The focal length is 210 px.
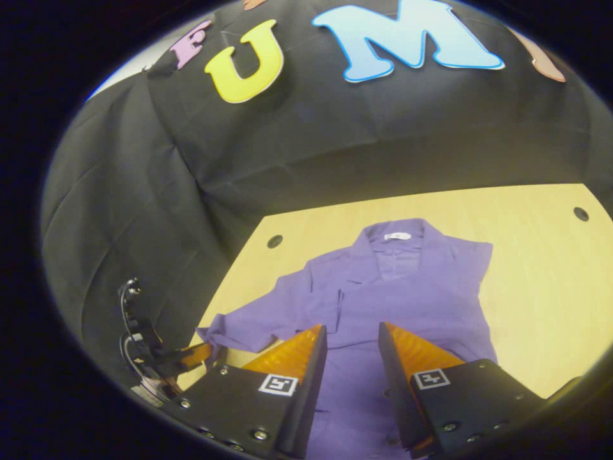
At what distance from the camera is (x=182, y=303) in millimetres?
1095

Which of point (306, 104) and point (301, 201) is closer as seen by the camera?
point (306, 104)

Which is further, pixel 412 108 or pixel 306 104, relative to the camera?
pixel 306 104

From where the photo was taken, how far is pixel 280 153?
0.602 metres

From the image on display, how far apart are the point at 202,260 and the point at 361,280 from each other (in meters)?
1.112

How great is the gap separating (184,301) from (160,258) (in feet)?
1.131

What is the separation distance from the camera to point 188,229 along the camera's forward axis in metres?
1.027

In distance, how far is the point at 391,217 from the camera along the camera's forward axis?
1.541 feet

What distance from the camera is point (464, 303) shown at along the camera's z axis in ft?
0.699

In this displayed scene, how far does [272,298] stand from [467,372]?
15.92 inches

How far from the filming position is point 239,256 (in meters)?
0.677

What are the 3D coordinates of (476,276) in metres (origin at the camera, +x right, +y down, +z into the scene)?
(0.243, 0.072, 0.225)

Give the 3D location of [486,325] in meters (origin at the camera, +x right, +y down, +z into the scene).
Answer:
(0.225, 0.134, 0.166)

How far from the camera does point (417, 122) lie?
34.8 centimetres

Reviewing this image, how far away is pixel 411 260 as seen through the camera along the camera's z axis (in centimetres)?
33.6

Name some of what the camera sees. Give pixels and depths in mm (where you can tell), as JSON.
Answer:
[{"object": "wall", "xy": [345, 140], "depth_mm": 470}, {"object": "stretched sleeve", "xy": [249, 329], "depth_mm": 371}, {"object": "table", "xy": [549, 282]}]

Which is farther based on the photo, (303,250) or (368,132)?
(303,250)

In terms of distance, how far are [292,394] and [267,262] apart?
0.518 m
